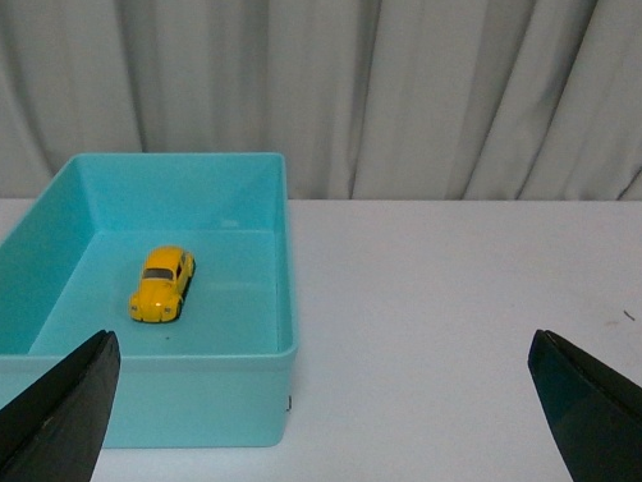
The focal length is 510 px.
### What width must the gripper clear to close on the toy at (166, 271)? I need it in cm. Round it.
To grasp the toy at (166, 271), the gripper must open about 4 centimetres.

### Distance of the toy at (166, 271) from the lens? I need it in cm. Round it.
The toy at (166, 271) has a depth from the camera of 47 centimetres.

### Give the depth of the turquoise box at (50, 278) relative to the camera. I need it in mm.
The distance between the lens and the turquoise box at (50, 278) is 495 millimetres.

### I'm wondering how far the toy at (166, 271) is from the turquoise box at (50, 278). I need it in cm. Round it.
The distance of the turquoise box at (50, 278) from the toy at (166, 271) is about 12 centimetres.

